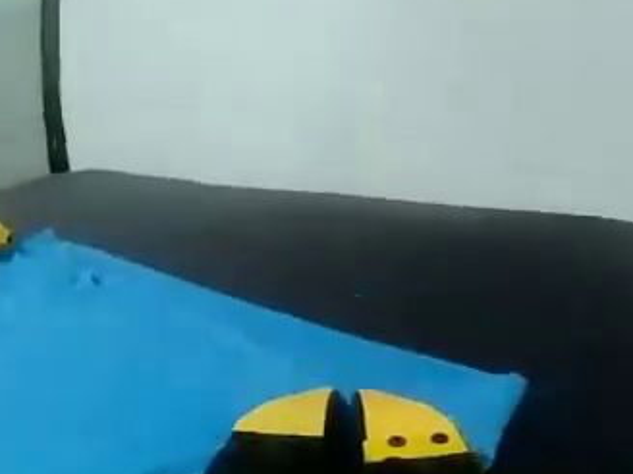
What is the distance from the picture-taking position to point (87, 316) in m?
0.237

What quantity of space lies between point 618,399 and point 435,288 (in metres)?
0.142

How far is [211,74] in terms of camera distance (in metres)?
0.594

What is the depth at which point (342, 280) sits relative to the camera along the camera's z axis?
279mm

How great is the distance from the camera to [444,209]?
0.424m

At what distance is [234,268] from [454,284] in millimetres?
163

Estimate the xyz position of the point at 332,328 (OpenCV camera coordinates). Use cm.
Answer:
(0.8, 5.1, 22.1)

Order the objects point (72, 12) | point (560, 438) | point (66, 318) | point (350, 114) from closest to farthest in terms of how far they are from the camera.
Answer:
1. point (560, 438)
2. point (66, 318)
3. point (350, 114)
4. point (72, 12)

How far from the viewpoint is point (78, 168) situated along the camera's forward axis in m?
0.941

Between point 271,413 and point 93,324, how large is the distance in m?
0.182

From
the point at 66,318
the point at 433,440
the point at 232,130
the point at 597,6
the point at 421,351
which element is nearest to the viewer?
the point at 433,440

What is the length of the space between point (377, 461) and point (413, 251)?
252 mm

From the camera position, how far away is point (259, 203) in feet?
1.629

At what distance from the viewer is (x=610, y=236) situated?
0.995 feet

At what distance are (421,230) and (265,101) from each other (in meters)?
0.319

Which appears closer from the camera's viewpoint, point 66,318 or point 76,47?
point 66,318

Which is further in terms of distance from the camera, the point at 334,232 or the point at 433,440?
the point at 334,232

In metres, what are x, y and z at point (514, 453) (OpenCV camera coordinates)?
(0.070, 0.083, 0.122)

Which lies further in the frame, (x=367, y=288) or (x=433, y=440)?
(x=367, y=288)

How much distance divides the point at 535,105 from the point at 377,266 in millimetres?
262

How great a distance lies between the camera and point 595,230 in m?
0.320

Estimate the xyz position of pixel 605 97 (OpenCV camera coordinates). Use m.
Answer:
(0.300, -0.142, 0.328)

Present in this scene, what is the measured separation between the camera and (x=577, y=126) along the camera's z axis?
35.6 cm
